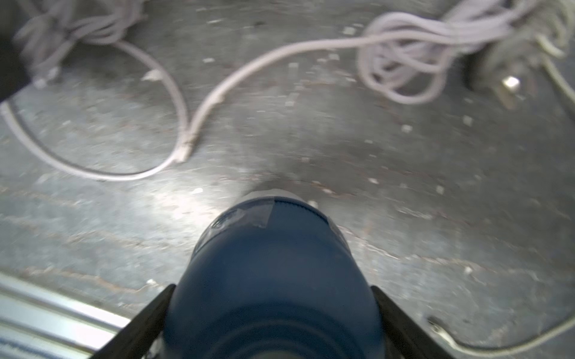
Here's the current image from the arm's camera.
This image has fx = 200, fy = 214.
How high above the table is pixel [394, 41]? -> It's 2.2 cm up.
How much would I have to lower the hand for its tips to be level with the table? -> I'd estimate 8.2 cm.
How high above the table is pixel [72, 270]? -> It's 0.0 cm up.
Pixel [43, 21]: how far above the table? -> Its height is 2.4 cm.
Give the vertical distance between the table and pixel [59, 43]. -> Its height is 2.4 cm.
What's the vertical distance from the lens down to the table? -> The camera is at 16.8 cm.
